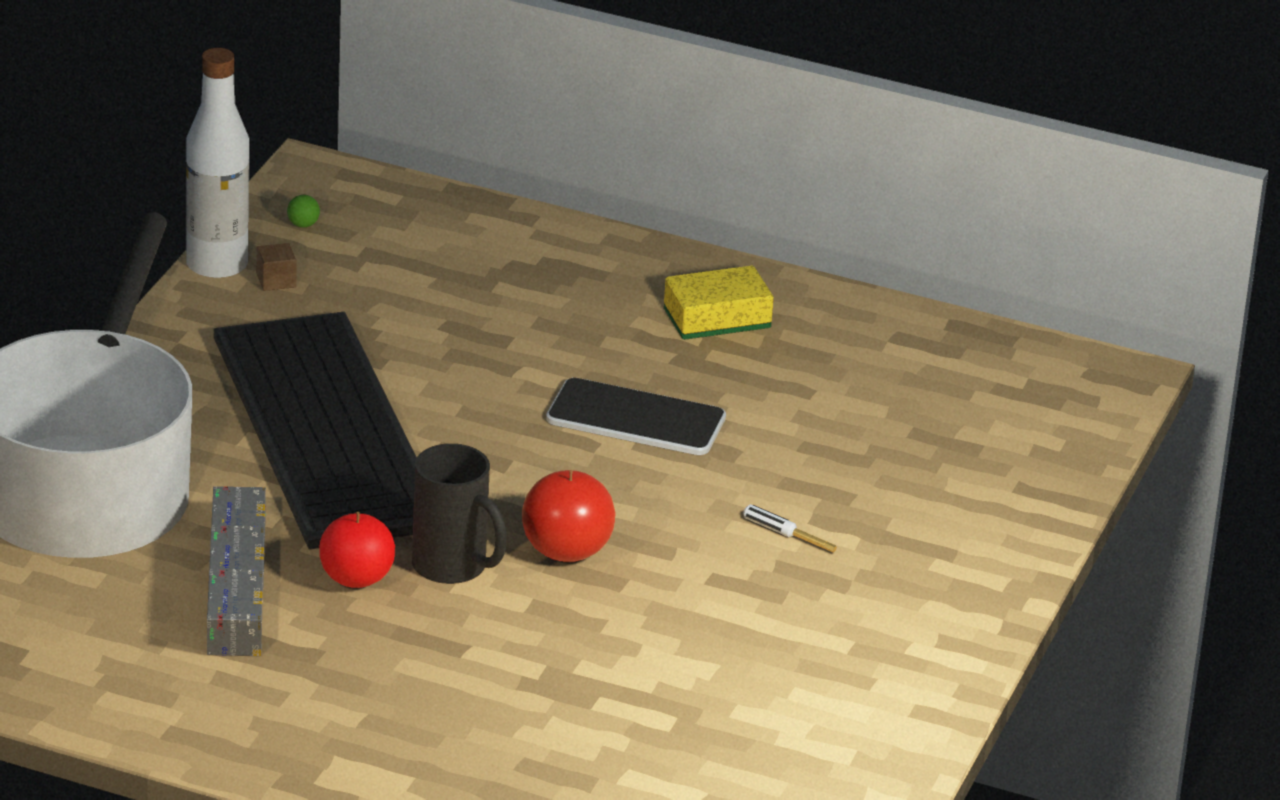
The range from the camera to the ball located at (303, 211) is 4.94 m.
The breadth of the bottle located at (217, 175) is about 0.06 m.
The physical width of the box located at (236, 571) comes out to 0.05 m.
